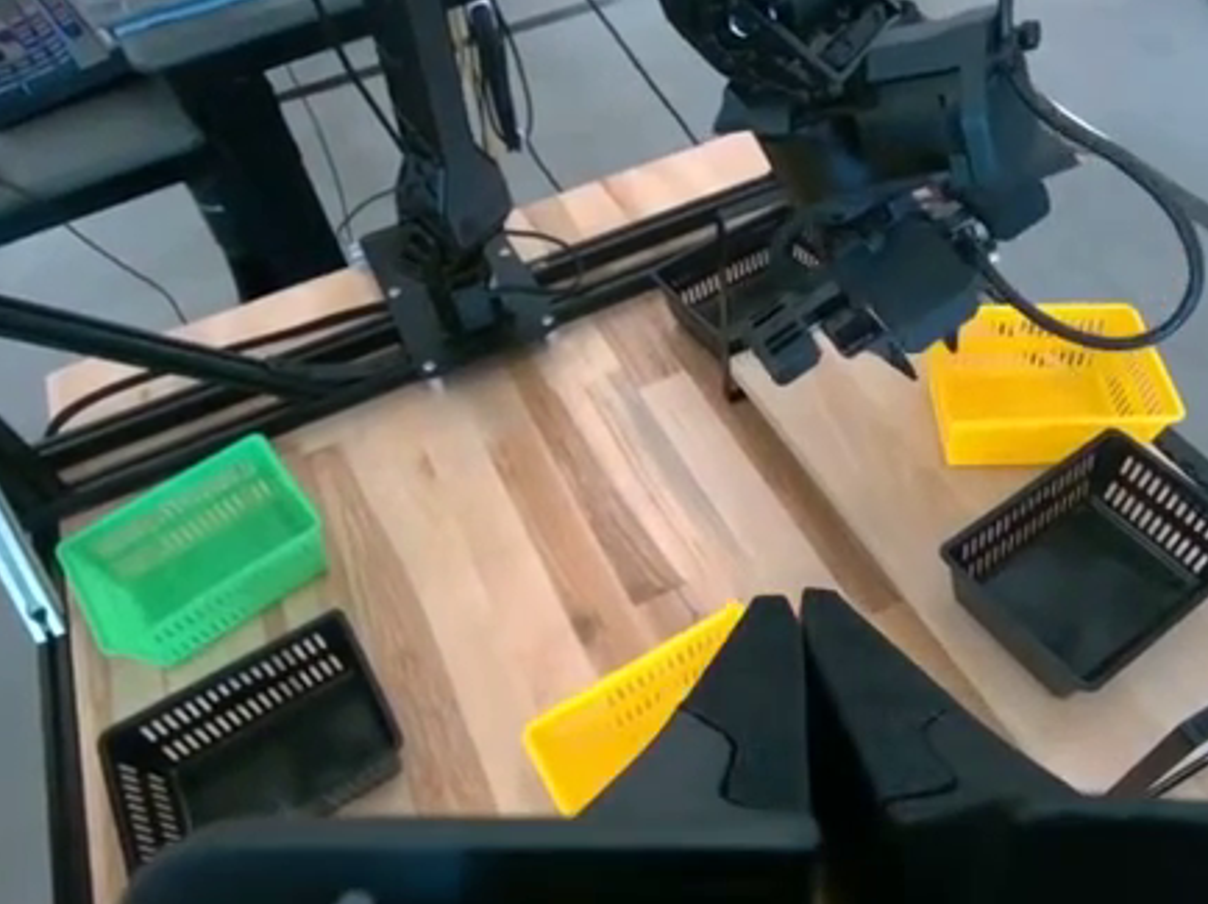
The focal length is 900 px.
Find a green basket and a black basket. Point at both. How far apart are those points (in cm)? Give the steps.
Green basket: pixel (176, 568), depth ≈ 67.3 cm
Black basket: pixel (1106, 549), depth ≈ 58.7 cm
Difference across the image ≈ 66.3 cm
Depth difference = 67.3 - 58.7 = 8.6 cm
Total distance = sqrt(difference across the image^2 + depth difference^2) = sqrt(66.3^2 + 8.6^2) = 66.9 cm
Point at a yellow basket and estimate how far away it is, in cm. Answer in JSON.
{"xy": [1031, 390], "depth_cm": 65.8}
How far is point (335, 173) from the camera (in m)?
2.344
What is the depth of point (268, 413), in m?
0.745
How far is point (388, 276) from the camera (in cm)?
80.6
